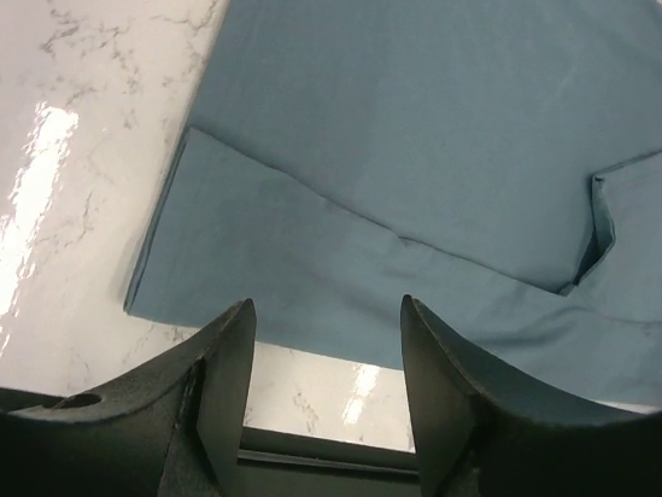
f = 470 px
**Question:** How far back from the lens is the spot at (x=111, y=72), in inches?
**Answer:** 10.6 in

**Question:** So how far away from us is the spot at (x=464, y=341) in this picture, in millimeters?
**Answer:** 101 mm

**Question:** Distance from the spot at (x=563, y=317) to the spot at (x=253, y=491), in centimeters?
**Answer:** 33.2 cm

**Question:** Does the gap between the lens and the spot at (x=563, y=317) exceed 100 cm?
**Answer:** nope

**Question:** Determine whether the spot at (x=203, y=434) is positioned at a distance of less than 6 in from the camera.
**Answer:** yep

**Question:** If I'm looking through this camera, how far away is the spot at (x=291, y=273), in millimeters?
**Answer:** 341 mm

